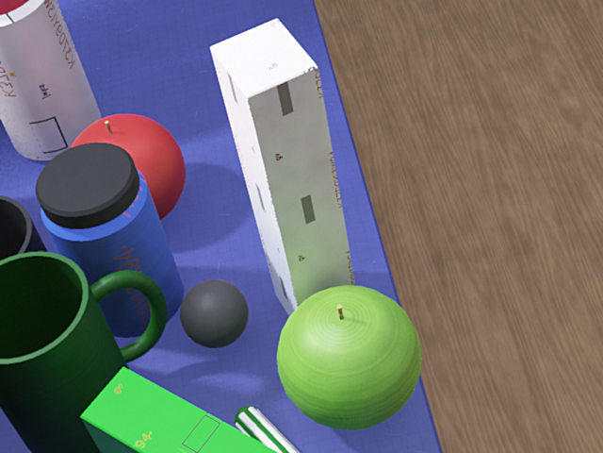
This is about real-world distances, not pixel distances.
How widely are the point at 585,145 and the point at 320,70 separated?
114.6cm

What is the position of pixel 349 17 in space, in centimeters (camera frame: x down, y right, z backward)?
(-43.5, 9.9, -220.3)

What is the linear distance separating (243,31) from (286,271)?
32.7 cm

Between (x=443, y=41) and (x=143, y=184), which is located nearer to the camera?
(x=143, y=184)

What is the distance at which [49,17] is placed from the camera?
2.382 feet

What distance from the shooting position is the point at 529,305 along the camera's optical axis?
1661 mm

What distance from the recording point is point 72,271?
0.590 m

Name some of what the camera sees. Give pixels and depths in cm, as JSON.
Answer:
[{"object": "ball", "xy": [214, 313], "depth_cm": 63.7}, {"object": "jar", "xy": [108, 228], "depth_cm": 60.4}]

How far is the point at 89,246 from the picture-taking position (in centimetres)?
60.8

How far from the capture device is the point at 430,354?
1627mm

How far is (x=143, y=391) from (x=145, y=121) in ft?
0.754

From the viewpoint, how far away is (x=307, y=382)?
0.571m

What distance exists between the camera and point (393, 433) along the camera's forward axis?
60.9cm

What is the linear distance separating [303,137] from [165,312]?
0.157m

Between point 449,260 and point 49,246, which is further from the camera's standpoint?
point 449,260

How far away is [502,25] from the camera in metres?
2.116

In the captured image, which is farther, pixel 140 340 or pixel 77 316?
pixel 140 340

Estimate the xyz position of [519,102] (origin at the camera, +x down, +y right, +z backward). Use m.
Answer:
(-0.230, 0.405, -1.963)
